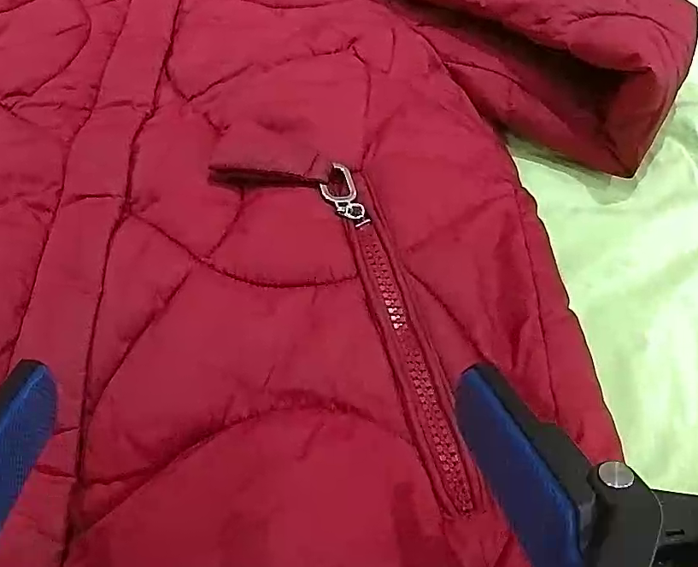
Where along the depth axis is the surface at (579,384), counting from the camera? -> 6.7 inches.
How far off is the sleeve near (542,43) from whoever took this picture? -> 10.7 inches.
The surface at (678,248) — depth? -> 10.7 inches.
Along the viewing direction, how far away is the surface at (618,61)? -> 9.4 inches.
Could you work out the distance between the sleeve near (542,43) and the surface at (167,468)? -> 11.5 inches.
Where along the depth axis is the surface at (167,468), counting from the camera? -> 7.1 inches.
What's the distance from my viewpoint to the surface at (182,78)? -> 11.7 inches.
